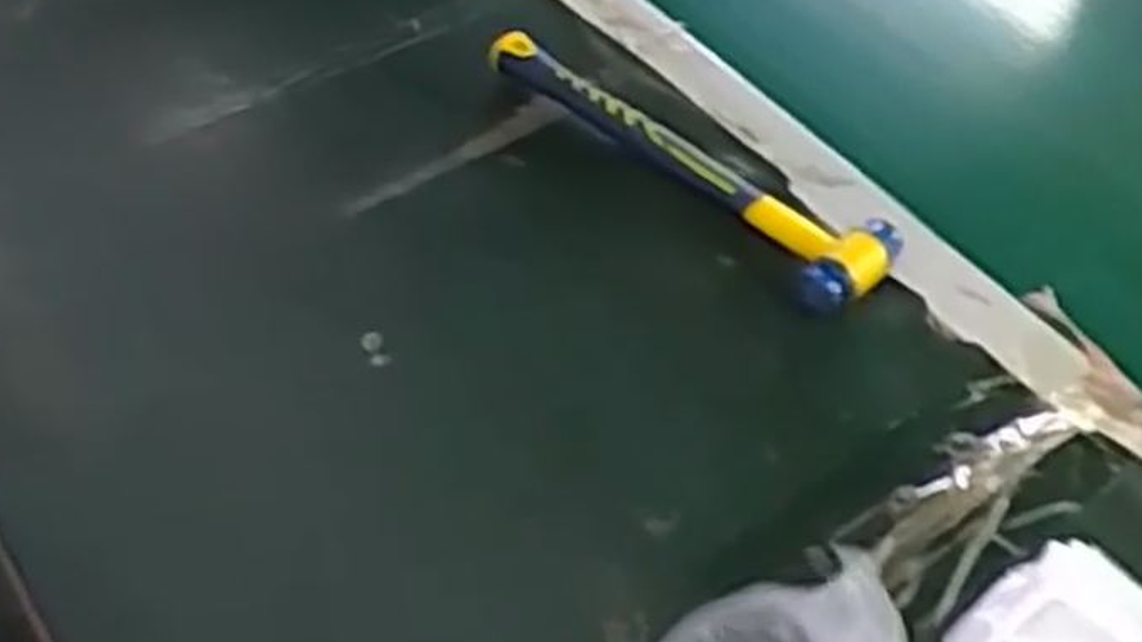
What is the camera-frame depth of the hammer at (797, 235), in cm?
68.3
